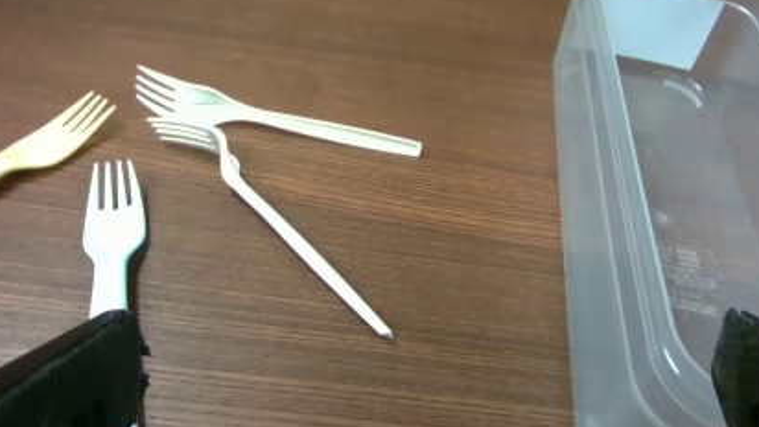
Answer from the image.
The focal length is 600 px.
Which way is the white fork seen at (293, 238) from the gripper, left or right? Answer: Left.
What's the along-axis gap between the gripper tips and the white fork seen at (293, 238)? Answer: 159mm.
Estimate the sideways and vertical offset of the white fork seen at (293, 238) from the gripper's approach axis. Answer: Left: 65mm, down: 98mm.
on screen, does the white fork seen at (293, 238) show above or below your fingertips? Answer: Above.
